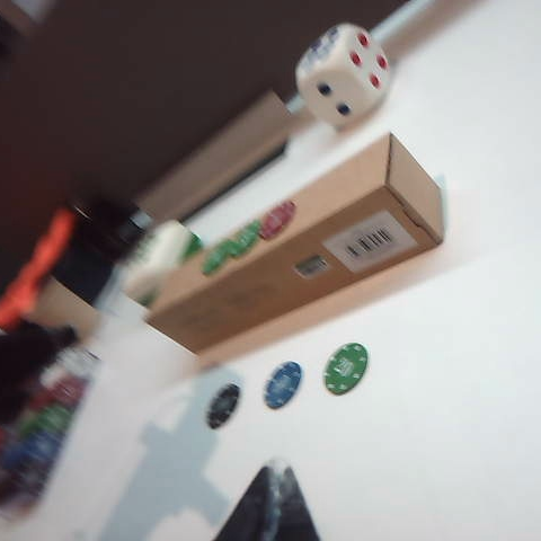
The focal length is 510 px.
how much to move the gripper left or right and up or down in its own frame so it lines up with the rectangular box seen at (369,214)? Right: 1.4 inches / down: 2.9 inches.
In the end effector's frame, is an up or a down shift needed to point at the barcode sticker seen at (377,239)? Down.
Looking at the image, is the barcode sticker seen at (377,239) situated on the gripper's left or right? Right.
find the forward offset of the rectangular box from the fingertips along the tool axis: Approx. 10.4 inches.
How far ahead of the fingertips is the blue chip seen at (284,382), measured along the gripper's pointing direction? Approx. 9.0 inches.
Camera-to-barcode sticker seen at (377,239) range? Approx. 14.7 inches.
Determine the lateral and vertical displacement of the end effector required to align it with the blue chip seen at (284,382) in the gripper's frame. Left: 1.0 inches / down: 7.9 inches.
